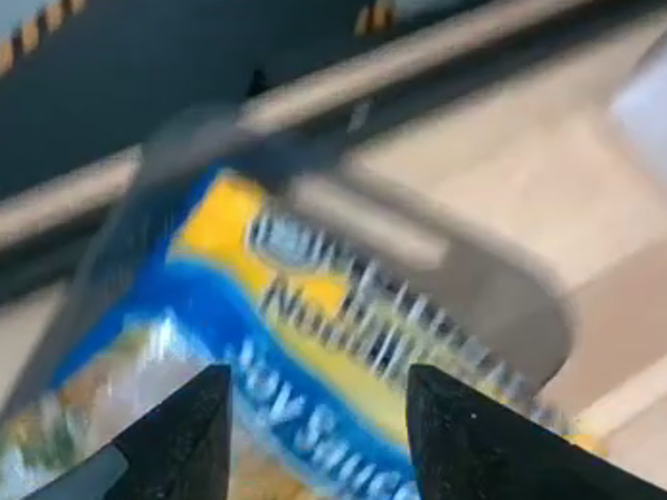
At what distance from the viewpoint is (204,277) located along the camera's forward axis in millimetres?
171

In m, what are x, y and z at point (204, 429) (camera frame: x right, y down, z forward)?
(-0.016, 0.023, 0.076)

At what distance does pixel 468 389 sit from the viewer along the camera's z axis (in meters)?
0.096

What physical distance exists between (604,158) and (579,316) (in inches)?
3.33

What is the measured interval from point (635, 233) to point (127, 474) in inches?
12.18

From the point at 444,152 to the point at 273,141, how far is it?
86 millimetres

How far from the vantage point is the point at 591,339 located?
29.7cm

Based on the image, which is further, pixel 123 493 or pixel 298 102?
pixel 298 102

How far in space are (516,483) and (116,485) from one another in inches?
1.71

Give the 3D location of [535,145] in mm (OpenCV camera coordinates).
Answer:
(97, -51, 320)

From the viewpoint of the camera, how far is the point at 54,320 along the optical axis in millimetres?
232

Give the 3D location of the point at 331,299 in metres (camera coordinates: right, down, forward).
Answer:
(-0.001, 0.013, 0.167)

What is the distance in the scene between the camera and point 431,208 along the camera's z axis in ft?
0.962

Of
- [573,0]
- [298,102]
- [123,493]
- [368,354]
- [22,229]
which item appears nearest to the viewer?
[123,493]

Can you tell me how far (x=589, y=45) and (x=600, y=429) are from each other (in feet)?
0.635

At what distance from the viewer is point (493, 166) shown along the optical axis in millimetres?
310

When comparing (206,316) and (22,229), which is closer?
(206,316)

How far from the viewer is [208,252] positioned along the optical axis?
0.568 feet

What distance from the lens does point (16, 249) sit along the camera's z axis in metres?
0.226

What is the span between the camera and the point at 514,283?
294mm

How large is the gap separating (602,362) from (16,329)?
254mm

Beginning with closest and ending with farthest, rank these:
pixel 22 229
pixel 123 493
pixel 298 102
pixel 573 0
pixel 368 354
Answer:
pixel 123 493
pixel 368 354
pixel 22 229
pixel 298 102
pixel 573 0

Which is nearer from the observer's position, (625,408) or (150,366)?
(150,366)
